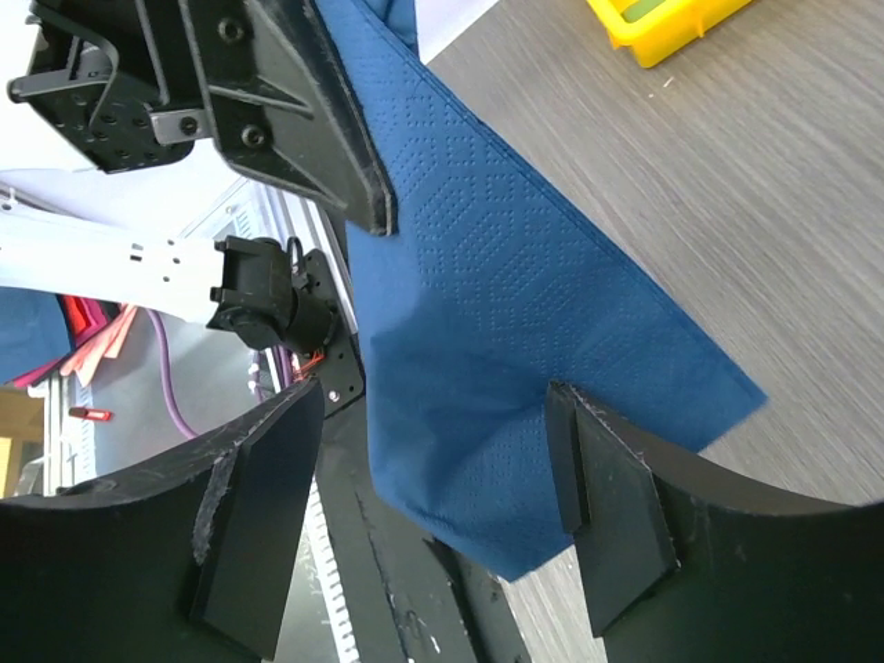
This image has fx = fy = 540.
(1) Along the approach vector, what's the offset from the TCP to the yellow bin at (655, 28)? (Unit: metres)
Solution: In the pointing direction, the distance still to close between the jaws and the yellow bin is 0.386 m.
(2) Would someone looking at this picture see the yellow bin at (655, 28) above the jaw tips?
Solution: Yep.
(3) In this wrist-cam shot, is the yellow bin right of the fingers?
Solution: yep
